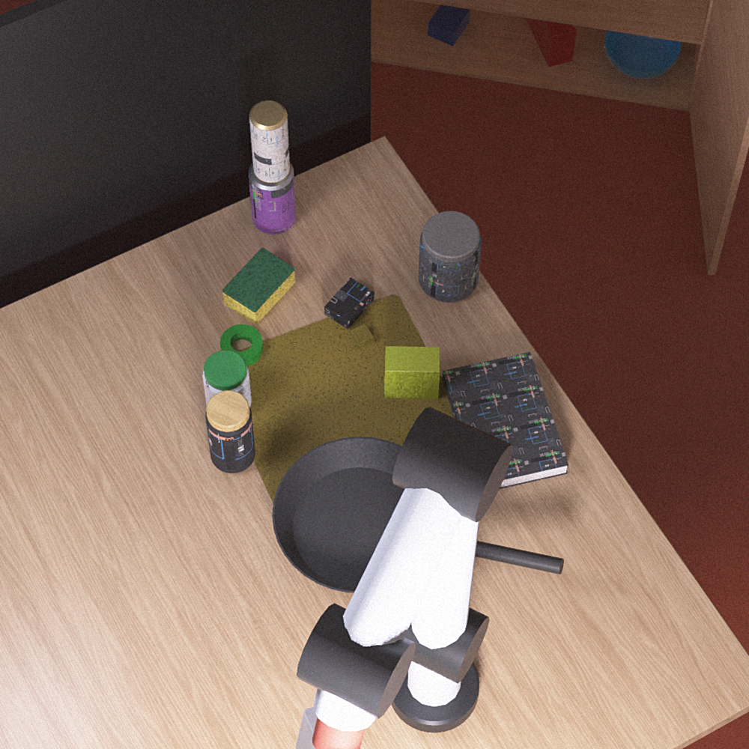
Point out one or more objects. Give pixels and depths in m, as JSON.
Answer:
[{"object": "jar", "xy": [230, 431], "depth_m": 2.840}, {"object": "box", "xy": [349, 302], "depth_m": 3.062}]

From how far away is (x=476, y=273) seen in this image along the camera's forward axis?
306.0 centimetres

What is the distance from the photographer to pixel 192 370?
3.029m

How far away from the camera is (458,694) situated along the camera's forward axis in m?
2.739

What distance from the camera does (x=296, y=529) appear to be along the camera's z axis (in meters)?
2.894

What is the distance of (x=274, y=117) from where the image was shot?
9.651 ft

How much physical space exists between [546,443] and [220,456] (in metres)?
0.457

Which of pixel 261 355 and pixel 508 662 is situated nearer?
pixel 508 662

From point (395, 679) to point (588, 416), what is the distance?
5.544 feet

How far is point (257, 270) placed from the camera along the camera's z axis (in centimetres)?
307.0

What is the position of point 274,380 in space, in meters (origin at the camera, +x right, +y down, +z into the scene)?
(-0.144, 0.008, 3.020)

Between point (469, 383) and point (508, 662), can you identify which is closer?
point (508, 662)

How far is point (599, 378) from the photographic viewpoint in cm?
393.4

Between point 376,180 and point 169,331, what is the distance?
1.338ft

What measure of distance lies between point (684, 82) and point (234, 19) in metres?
1.583

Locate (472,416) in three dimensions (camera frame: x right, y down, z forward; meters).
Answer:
(0.138, 0.059, 2.962)

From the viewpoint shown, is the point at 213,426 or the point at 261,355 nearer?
the point at 213,426

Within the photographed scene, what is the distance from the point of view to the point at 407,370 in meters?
2.940
